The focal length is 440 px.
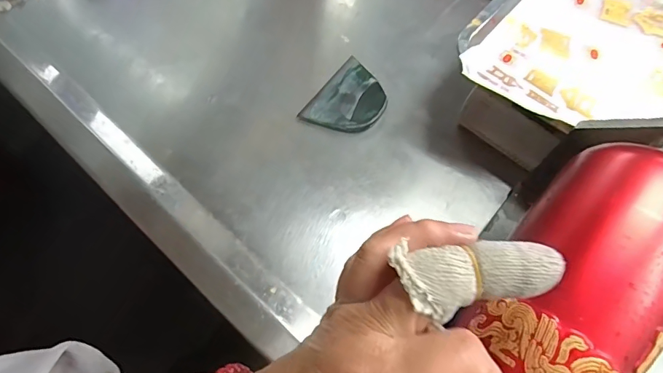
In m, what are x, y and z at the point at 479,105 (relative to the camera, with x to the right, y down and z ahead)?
(0.123, -0.068, 0.367)

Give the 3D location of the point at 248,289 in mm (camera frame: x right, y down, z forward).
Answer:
(-58, 73, 311)

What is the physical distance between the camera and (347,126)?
381mm

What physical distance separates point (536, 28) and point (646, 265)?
25.4cm

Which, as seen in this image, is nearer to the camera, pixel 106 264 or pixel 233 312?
pixel 233 312

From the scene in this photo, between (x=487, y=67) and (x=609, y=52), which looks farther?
(x=609, y=52)

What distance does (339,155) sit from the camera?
37.6 centimetres

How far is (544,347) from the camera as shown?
0.19 m

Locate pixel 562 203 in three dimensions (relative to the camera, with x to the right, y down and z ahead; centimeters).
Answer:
(12.5, 0.9, 23.9)

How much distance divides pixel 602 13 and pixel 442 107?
17.2 cm

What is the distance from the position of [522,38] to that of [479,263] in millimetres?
287

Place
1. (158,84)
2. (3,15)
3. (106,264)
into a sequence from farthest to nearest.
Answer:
(106,264) > (158,84) > (3,15)

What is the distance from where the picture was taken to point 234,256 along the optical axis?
324mm

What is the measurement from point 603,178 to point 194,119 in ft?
2.06

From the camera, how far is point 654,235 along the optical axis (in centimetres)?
21.9

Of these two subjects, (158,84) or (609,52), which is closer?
(609,52)

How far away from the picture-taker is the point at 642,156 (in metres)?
0.23

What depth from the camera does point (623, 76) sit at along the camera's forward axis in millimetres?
370

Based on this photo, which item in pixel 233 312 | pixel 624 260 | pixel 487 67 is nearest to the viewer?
pixel 624 260

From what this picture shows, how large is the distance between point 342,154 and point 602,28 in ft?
0.86

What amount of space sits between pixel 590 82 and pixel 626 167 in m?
0.16

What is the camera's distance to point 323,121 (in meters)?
0.39

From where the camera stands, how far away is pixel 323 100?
15.66 inches
